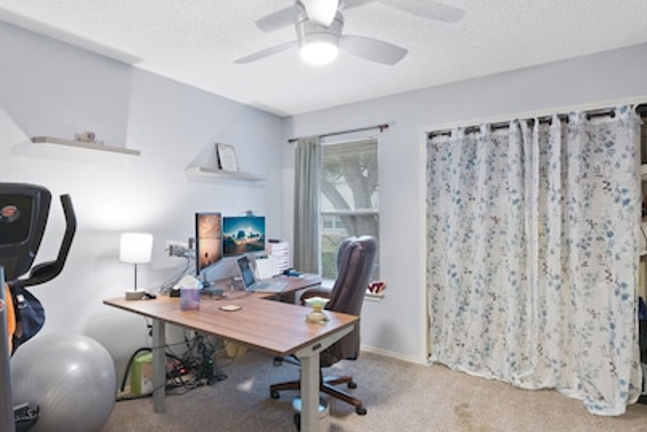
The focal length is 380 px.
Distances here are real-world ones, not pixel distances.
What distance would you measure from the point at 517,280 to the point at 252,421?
2264 millimetres

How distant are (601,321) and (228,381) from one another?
2.78m

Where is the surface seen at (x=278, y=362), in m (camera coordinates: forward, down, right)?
(3.35, 1.30, -0.44)

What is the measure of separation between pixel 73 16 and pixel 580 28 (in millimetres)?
3076

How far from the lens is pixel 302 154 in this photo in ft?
13.4

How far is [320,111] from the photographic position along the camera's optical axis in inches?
163

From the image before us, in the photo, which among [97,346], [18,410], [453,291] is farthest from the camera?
[453,291]

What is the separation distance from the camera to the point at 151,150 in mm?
2938

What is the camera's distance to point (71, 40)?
7.60ft

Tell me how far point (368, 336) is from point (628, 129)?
2.60m

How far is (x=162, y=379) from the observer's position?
2.47 m

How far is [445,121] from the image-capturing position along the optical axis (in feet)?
11.5

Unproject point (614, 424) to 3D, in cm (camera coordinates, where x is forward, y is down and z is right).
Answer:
(267, 132, 179)

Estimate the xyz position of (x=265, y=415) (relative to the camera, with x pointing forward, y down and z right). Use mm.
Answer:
(2518, 1339, -414)

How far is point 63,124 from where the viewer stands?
234cm

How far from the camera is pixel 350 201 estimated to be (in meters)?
4.10

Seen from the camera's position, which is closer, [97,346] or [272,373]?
[97,346]

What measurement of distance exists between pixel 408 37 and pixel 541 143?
143 cm

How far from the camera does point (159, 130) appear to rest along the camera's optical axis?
9.83 feet

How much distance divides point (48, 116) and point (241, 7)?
146 centimetres

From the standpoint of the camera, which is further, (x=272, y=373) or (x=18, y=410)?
(x=272, y=373)

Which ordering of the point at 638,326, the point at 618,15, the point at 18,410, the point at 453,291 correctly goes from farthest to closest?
the point at 453,291 → the point at 638,326 → the point at 618,15 → the point at 18,410

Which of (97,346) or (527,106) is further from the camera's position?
(527,106)
